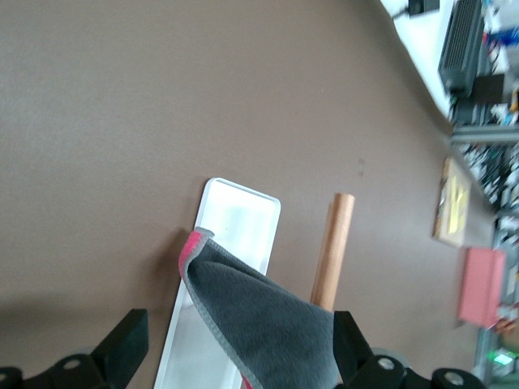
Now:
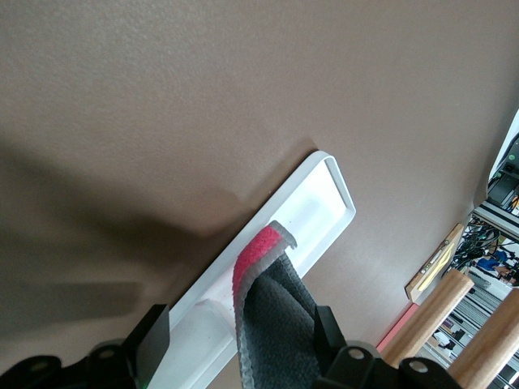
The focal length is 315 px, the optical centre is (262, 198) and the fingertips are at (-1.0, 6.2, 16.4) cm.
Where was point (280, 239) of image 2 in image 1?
[202, 235]
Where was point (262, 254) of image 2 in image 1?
[192, 248]
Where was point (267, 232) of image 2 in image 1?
[192, 235]
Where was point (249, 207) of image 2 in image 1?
[183, 231]
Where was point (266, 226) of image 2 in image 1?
[192, 233]
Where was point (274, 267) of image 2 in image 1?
[214, 255]
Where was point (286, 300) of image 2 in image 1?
[226, 270]
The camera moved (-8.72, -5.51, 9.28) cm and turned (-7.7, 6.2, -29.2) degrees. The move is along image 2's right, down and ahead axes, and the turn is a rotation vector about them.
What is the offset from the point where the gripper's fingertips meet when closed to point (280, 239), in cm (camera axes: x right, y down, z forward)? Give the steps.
Same point in image 1: (202, 235)
Lens distortion: small
Without the rotation = (202, 235) rotated by (7.7, -6.2, 29.2) degrees = (167, 151)
Parallax in x = 167 - 280 = -113 px
Pixels from centre = 167 - 262 = -95 px
Depth = (focal length * move right - pixels from centre * move ahead) / parallax = (315 * (-8.72) - (-95) * 9.28) / (-113) = (-2746.8 - (-881.6)) / (-113) = -1865.2 / (-113) = 16.5 cm
Right of the camera = (x - centre x) * depth / focal length = (280 - 262) * 16.5 / 315 = 0.9 cm
Down from the camera = (y - centre y) * depth / focal length = (239 - 198) * 16.5 / 315 = 2.1 cm
Offset = (right, down, depth) - fingertips = (0.9, 2.1, 16.5) - (-1.0, 6.2, 16.4) = (1.9, -4.1, 0.1) cm
If I closed now, would that point be between the fingertips? no
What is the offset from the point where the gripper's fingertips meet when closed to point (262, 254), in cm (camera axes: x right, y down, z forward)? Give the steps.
Same point in image 1: (192, 248)
Lens distortion: small
Without the rotation = (192, 248) rotated by (7.7, -6.2, 29.2) degrees = (152, 158)
Parallax in x = 152 - 262 = -110 px
Pixels from centre = 152 - 262 = -110 px
Depth = (focal length * move right - pixels from centre * move ahead) / parallax = (315 * (-8.72) - (-110) * 9.28) / (-110) = (-2746.8 - (-1020.8)) / (-110) = -1726 / (-110) = 15.7 cm
Right of the camera = (x - centre x) * depth / focal length = (262 - 262) * 15.7 / 315 = 0.0 cm
Down from the camera = (y - centre y) * depth / focal length = (254 - 198) * 15.7 / 315 = 2.8 cm
Offset = (right, down, depth) - fingertips = (0.0, 2.8, 15.7) - (-1.0, 6.2, 16.4) = (1.0, -3.4, -0.7) cm
If I closed now, would that point be between the fingertips? no
